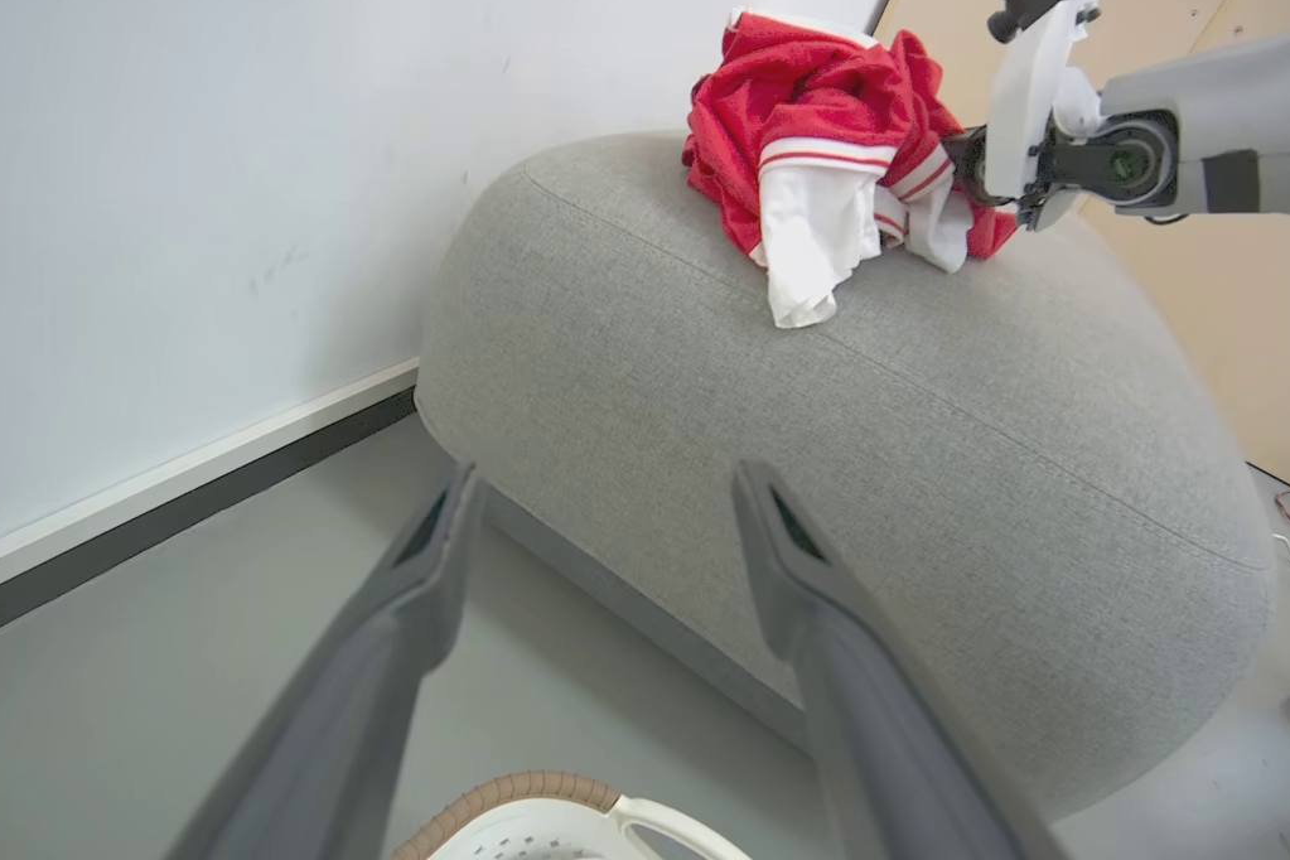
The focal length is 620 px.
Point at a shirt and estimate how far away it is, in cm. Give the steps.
Position in the image: (820, 117)
Edge pixels: (713, 202), (937, 98)
Span in pixels = √((937 - 713)² + (202 - 98)²) = 247 px
Real span ≈ 14.5 cm
Depth = focal length · real span / span in pixels = 620 · 14.5 / 247 = 36.4 cm
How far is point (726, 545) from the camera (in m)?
0.380
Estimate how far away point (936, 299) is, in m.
0.360
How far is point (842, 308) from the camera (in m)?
0.350
